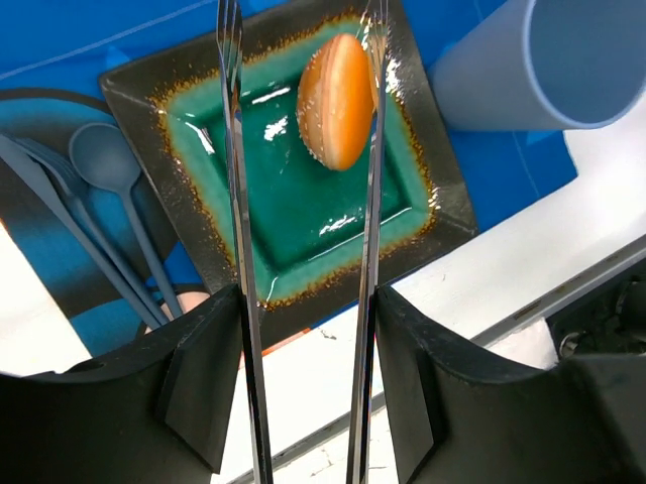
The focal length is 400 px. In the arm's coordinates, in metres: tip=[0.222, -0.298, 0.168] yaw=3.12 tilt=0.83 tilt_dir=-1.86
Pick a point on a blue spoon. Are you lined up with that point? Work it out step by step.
Blue spoon: at (102, 156)
Going straight down, the gripper lands at: (264, 251)
Gap right in the image: about -0.102 m
Gap up in the image: about 0.066 m
Image right, in the arm's axes = (cos(yaw), sin(yaw)) = (cos(3.12), sin(3.12)) = (-1.000, 0.022)
Image up, in the arm's axes = (-sin(yaw), cos(yaw)) = (-0.022, -1.000)
Move = gap right * image right + gap up * image up = -0.102 * (-1.000, 0.022) + 0.066 * (-0.022, -1.000) = (0.101, -0.068) m
Goal = tip + move = (0.222, -0.298) + (0.101, -0.068) = (0.323, -0.366) m
Distance to move = sqrt(0.101^2 + (-0.068)^2) = 0.122 m
Lined up (within 0.02 m)? 0.122 >= 0.02, so no
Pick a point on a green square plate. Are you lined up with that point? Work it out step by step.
Green square plate: at (165, 100)
Going straight down, the gripper lands at: (264, 251)
Gap right in the image: about -0.062 m
Gap up in the image: about 0.101 m
Image right, in the arm's axes = (cos(yaw), sin(yaw)) = (cos(3.12), sin(3.12)) = (-1.000, 0.022)
Image up, in the arm's axes = (-sin(yaw), cos(yaw)) = (-0.022, -1.000)
Move = gap right * image right + gap up * image up = -0.062 * (-1.000, 0.022) + 0.101 * (-0.022, -1.000) = (0.060, -0.102) m
Goal = tip + move = (0.222, -0.298) + (0.060, -0.102) = (0.282, -0.400) m
Distance to move = sqrt(0.060^2 + (-0.102)^2) = 0.118 m
Lined up (within 0.02 m)? 0.118 >= 0.02, so no
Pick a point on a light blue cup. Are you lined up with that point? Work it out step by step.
Light blue cup: at (546, 65)
Going straight down, the gripper lands at: (264, 251)
Gap right in the image: about 0.181 m
Gap up in the image: about 0.124 m
Image right, in the arm's axes = (cos(yaw), sin(yaw)) = (cos(3.12), sin(3.12)) = (-1.000, 0.022)
Image up, in the arm's axes = (-sin(yaw), cos(yaw)) = (-0.022, -1.000)
Move = gap right * image right + gap up * image up = 0.181 * (-1.000, 0.022) + 0.124 * (-0.022, -1.000) = (-0.184, -0.120) m
Goal = tip + move = (0.222, -0.298) + (-0.184, -0.120) = (0.038, -0.418) m
Distance to move = sqrt((-0.184)^2 + (-0.120)^2) = 0.220 m
Lined up (within 0.02 m)? 0.220 >= 0.02, so no
